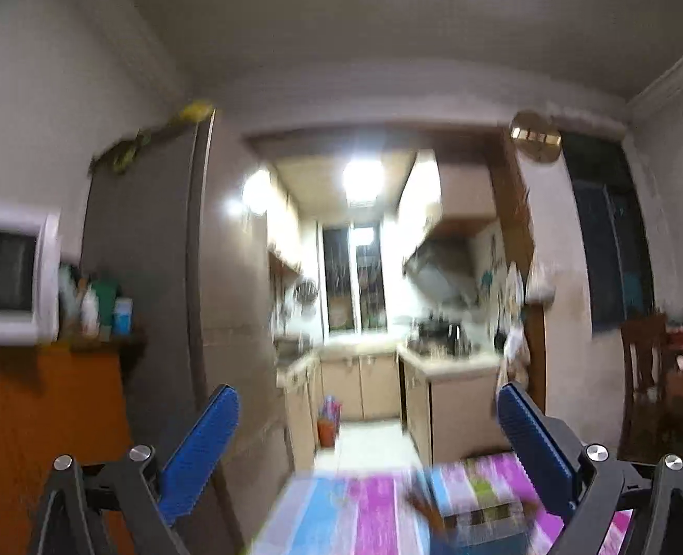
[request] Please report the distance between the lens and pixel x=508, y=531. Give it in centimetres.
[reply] 25.3 cm
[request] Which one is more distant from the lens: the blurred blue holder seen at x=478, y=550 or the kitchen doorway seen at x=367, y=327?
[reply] the kitchen doorway
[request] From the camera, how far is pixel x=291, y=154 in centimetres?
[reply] 176.3 cm
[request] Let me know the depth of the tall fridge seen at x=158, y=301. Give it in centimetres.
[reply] 83.2 cm
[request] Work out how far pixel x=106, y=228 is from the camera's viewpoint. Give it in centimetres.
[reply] 91.0 cm
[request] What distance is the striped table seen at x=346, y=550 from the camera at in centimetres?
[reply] 40.0 cm
